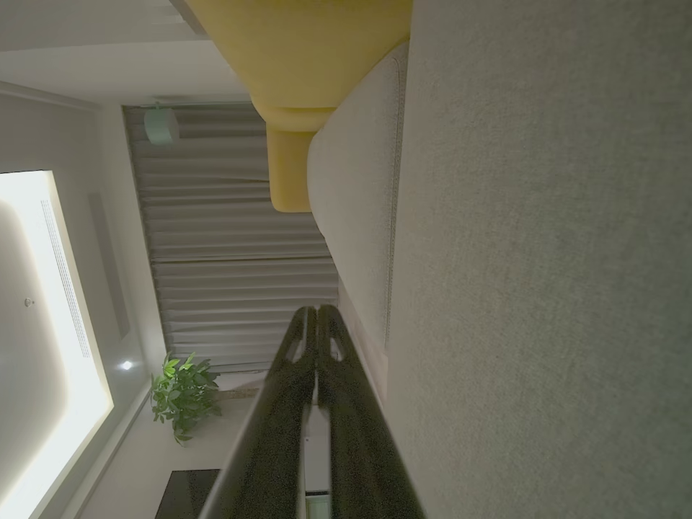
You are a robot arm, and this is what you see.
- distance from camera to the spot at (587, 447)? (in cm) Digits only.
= 14.5
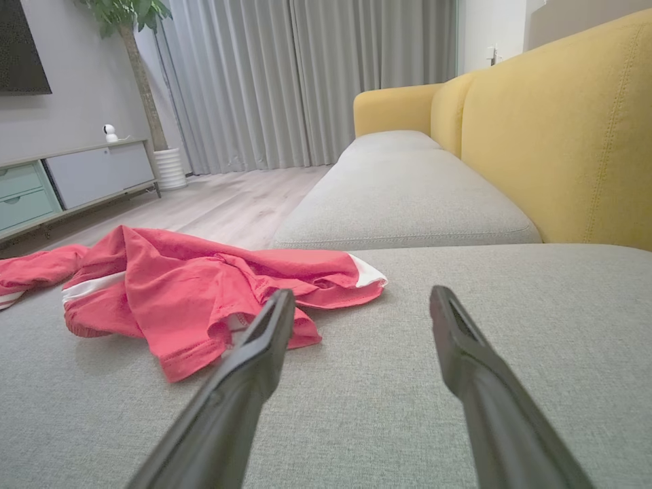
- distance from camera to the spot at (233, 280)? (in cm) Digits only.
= 31.2
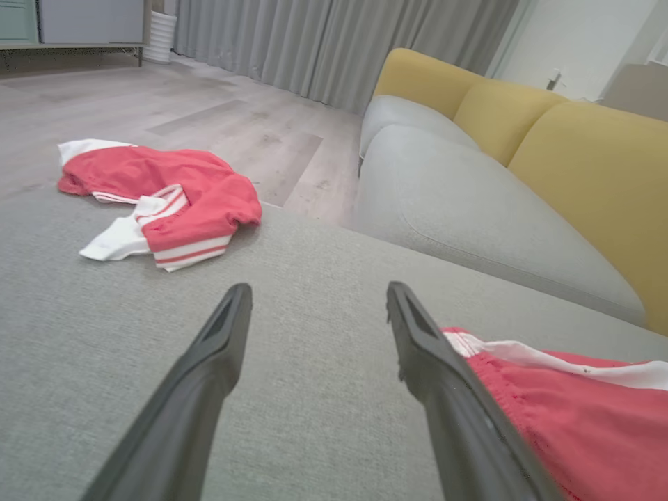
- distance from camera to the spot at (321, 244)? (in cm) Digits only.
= 38.7
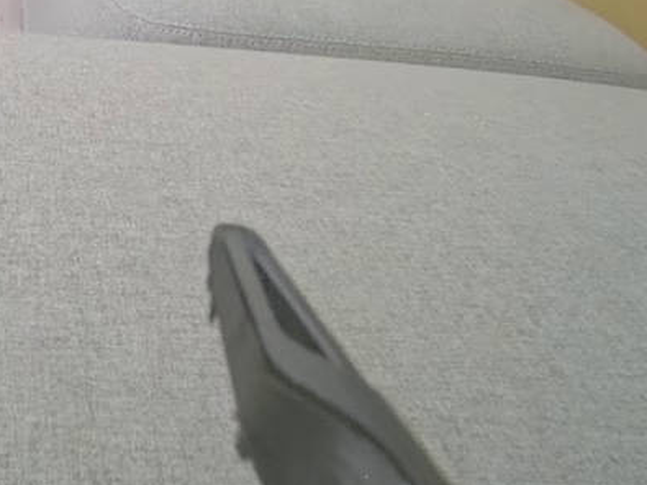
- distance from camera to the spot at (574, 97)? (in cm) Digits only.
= 53.2
